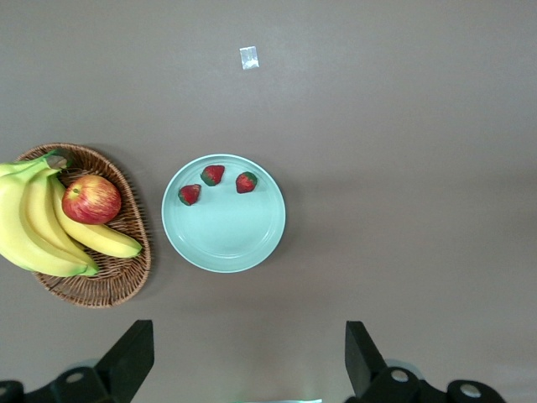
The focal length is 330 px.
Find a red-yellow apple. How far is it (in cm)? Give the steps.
Pixel: (92, 199)
Edges: (91, 175), (91, 223)
Size in the image = 223 − 175 = 48 px
Physical size ≈ 7.1 cm
Depth = focal length × physical size / size in the image = 330 × 7.1 / 48 = 48.8 cm
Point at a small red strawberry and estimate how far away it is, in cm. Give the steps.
Pixel: (189, 193)
Edges: (186, 205), (190, 184)
Size in the image = √((190 − 186)² + (205 − 184)²) = 21 px
Physical size ≈ 3.3 cm
Depth = focal length × physical size / size in the image = 330 × 3.3 / 21 = 51.9 cm
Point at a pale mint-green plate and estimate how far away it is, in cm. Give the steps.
Pixel: (230, 231)
Edges: (162, 213), (284, 213)
Size in the image = 284 − 162 = 122 px
Physical size ≈ 19.6 cm
Depth = focal length × physical size / size in the image = 330 × 19.6 / 122 = 53.0 cm
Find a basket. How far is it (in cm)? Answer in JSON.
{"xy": [120, 279], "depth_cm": 56.1}
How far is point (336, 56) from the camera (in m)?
0.486
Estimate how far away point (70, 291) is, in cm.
55.4
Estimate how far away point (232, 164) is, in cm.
51.8
